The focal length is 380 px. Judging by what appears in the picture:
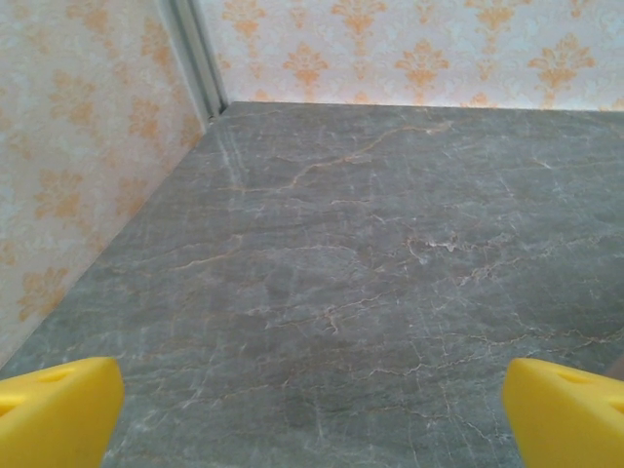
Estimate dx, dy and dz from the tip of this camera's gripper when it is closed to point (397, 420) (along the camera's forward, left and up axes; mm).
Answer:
(121, -50, -70)

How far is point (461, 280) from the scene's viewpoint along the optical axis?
0.274m

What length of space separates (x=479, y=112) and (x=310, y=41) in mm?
215

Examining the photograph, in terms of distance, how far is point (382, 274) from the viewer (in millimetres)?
287

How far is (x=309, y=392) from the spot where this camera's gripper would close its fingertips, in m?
0.153

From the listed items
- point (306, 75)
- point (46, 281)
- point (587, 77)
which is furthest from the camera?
point (306, 75)

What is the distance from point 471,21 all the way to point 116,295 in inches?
17.08

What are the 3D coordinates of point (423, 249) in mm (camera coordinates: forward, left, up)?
(298, -91, -11)

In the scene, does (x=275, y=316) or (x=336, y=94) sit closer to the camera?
(x=275, y=316)

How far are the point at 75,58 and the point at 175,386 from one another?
319mm

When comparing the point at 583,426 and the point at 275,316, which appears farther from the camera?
the point at 275,316

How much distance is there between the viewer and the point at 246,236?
336 millimetres

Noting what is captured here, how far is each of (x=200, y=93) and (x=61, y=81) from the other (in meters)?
0.202

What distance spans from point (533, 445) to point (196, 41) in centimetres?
53.2

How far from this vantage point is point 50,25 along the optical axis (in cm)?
33.6

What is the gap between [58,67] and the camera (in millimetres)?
348

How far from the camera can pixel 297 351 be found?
0.253m

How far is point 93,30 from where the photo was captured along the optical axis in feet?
1.231

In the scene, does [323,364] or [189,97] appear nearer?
[323,364]

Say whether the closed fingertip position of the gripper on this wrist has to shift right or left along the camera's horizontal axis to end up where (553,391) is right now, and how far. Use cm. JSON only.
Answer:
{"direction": "right", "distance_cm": 4.8}

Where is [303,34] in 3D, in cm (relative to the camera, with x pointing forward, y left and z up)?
(46.1, 0.4, 24.2)

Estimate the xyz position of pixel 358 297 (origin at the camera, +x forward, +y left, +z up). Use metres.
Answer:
(0.275, -0.037, -0.045)

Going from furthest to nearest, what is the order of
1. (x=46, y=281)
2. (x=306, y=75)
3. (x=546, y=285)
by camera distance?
(x=306, y=75), (x=46, y=281), (x=546, y=285)

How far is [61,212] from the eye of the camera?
1.208ft

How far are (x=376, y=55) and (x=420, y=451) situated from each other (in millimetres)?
411

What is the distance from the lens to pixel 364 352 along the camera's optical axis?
246 millimetres

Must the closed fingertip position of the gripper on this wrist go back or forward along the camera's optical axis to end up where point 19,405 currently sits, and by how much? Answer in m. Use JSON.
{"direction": "back", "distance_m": 0.025}
